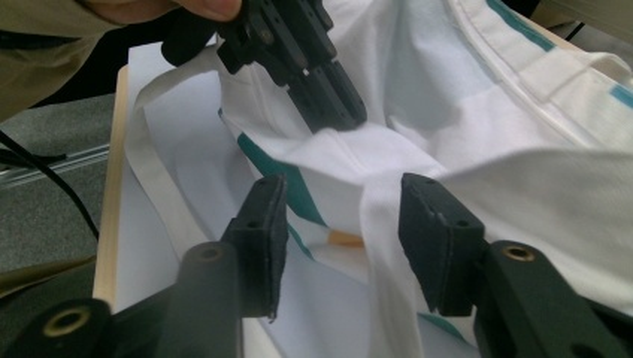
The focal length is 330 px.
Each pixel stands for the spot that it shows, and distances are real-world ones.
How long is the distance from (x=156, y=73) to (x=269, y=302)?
1.303ft

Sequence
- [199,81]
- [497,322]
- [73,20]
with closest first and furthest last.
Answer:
[497,322]
[73,20]
[199,81]

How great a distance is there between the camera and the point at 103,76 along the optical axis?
1.226 m

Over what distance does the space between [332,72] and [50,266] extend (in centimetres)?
42.2

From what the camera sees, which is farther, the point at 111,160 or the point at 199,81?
the point at 199,81

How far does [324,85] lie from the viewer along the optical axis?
19.1cm

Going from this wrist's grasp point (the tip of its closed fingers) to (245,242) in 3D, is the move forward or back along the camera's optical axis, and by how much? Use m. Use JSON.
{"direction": "back", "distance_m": 0.040}

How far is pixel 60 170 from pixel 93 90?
1.100 feet

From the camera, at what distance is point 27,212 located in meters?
1.079

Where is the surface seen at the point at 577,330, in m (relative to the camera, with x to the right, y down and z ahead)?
(0.039, 0.023, 0.048)

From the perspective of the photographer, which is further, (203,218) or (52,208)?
(52,208)

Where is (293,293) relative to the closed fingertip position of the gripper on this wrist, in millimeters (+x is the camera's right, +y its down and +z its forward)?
(-24, 68, 104)

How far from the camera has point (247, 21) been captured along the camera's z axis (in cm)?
17.2

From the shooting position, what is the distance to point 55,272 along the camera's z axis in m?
0.380

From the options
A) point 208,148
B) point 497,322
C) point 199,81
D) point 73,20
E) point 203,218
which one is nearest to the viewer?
point 497,322

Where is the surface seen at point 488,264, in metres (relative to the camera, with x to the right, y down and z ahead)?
(0.036, 0.018, 0.066)

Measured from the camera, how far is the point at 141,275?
229mm

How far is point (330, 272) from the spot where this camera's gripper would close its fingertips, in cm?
12.4

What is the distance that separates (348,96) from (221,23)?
8.2 cm

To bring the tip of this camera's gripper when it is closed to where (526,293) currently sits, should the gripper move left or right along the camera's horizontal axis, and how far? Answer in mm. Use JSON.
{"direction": "right", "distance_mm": 28}

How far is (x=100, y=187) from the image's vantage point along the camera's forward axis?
113.9 centimetres

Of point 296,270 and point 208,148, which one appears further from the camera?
point 208,148

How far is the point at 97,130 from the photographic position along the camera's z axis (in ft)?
4.286

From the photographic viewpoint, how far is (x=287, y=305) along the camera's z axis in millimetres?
211

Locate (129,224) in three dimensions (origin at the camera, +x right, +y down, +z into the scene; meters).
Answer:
(-0.148, 0.036, 0.257)
